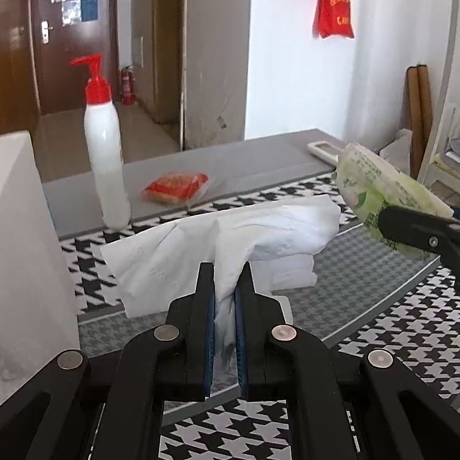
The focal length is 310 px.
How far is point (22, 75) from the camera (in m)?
2.28
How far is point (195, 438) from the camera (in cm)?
16.3
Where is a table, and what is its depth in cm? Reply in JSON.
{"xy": [384, 325], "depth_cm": 24.3}
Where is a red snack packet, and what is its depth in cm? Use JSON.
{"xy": [176, 187], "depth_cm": 40.4}
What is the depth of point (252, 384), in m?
0.07
